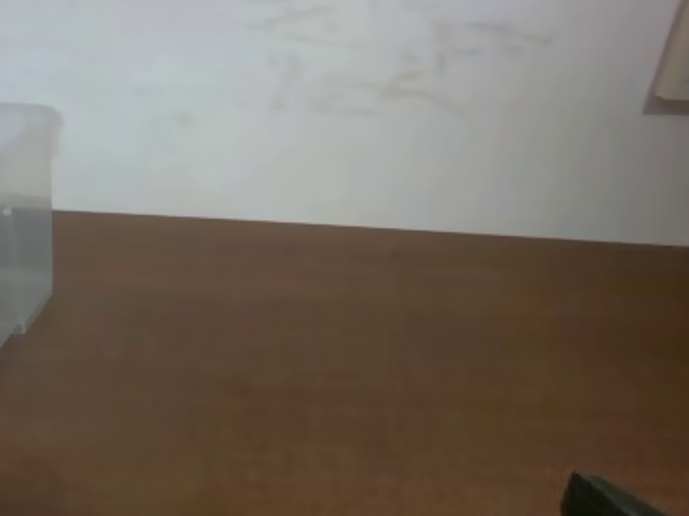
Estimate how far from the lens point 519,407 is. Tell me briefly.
0.403 m, roughly.
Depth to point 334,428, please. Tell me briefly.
Around 0.360 m.
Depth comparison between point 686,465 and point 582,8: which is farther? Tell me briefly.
Farther: point 582,8
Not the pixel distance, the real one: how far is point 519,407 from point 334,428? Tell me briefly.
Around 0.119 m.
